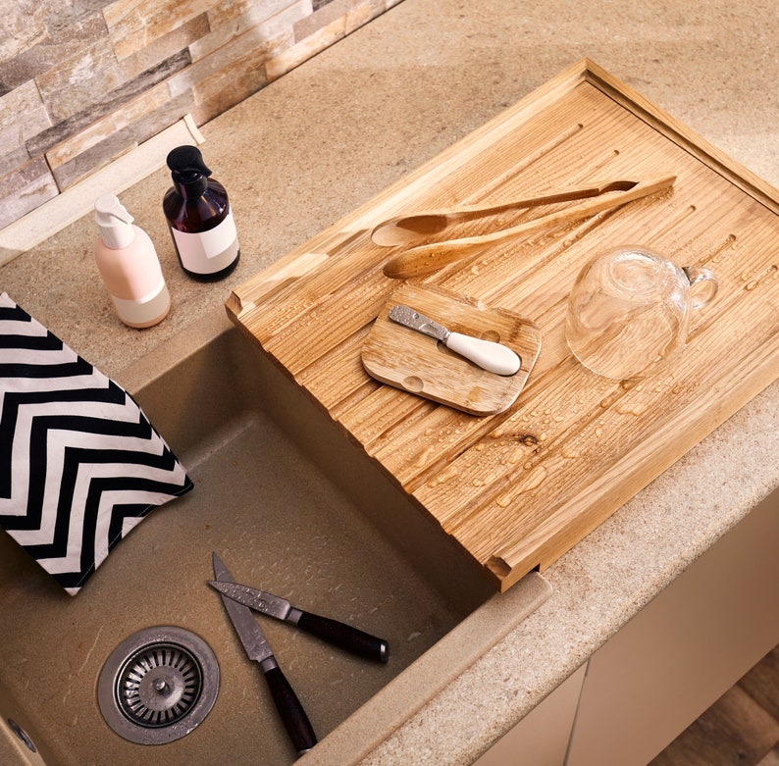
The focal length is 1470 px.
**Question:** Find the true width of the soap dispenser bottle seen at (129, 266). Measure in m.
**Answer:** 0.05

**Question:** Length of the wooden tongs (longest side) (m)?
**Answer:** 0.28

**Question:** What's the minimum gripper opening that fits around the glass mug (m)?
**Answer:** 0.11

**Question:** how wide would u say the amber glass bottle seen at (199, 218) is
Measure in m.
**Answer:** 0.06

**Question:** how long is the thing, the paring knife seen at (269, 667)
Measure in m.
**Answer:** 0.19

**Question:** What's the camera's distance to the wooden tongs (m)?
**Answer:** 1.32

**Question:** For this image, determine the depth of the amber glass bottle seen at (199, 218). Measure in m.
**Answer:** 1.31

